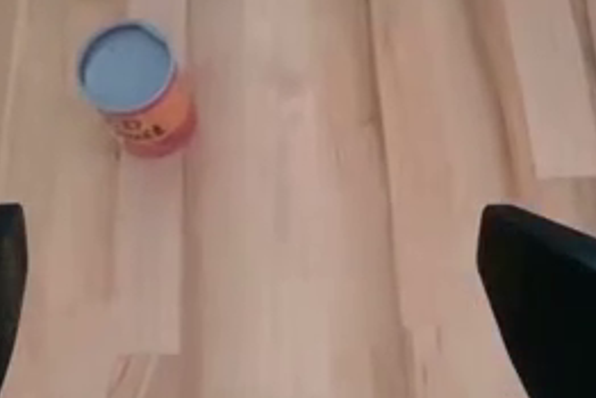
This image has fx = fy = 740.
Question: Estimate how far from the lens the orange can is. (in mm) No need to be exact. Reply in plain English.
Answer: The camera is 461 mm from the orange can.

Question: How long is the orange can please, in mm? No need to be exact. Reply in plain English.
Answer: That's around 96 mm.

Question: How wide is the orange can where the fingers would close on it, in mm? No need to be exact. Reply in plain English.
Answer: roughly 55 mm

